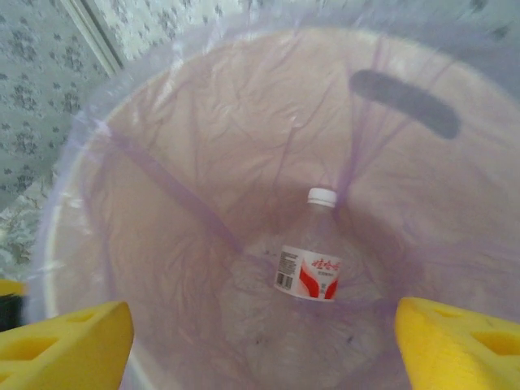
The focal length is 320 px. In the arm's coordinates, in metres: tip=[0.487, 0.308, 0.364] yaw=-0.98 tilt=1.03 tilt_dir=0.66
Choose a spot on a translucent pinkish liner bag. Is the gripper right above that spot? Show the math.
Translucent pinkish liner bag: pixel (196, 154)
Where the gripper would land: (297, 381)
Error right in the picture ≈ -0.069 m
Error up in the picture ≈ 0.162 m
Picture right, in the arm's axes = (cos(yaw), sin(yaw)) = (cos(-0.98), sin(-0.98)) = (0.557, -0.830)
Picture up, in the arm's axes = (-sin(yaw), cos(yaw)) = (0.830, 0.557)
Move = error right · picture right + error up · picture up = -0.069 · (0.557, -0.830) + 0.162 · (0.830, 0.557) = (0.096, 0.148) m
Goal = tip + move = (0.487, 0.308) + (0.096, 0.148) = (0.583, 0.456) m
Distance to move = √(0.096² + 0.148²) = 0.176 m
Lined up (within 0.02 m)? 0.176 ≥ 0.02, so no
